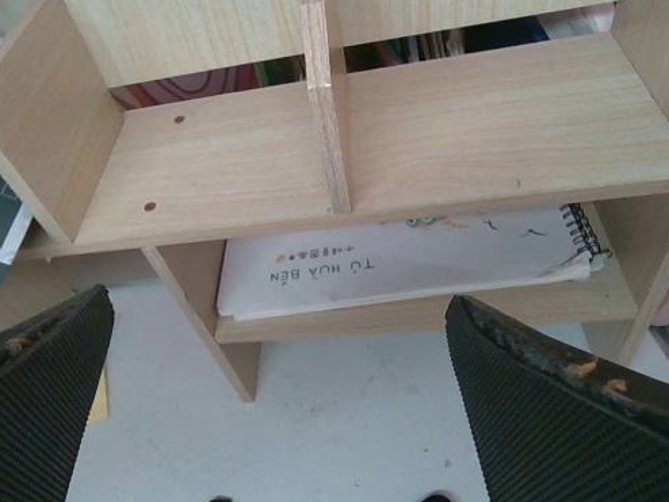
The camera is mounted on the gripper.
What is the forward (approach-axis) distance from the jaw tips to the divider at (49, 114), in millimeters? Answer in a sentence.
The fingertips would draw level with the divider at (49, 114) after a forward move of 196 mm.
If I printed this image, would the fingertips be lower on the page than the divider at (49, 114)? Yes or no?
Yes.
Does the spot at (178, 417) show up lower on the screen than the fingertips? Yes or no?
Yes.
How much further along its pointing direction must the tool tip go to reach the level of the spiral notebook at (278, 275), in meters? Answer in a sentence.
Measured along the approach axis, the fingertips are short of the spiral notebook at (278, 275) by 0.178 m.
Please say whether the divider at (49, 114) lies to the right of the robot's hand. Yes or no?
no
